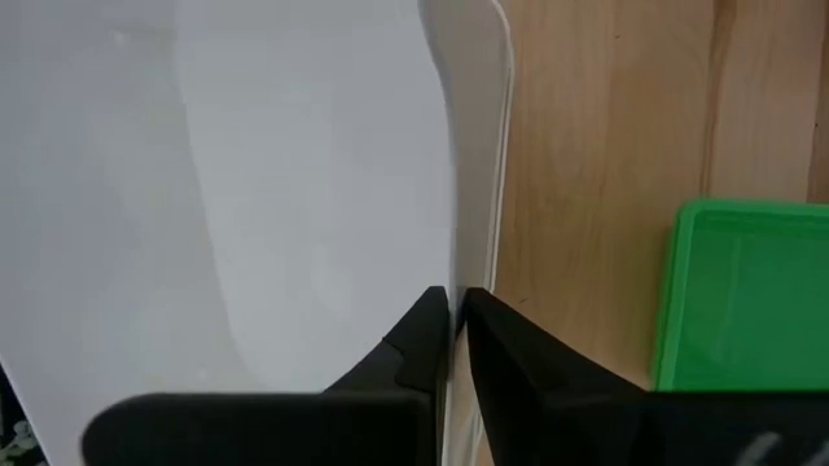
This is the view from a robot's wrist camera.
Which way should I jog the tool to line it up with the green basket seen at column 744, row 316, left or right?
right

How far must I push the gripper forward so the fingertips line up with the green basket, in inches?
3.7 in

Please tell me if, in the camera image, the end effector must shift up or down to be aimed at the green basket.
down

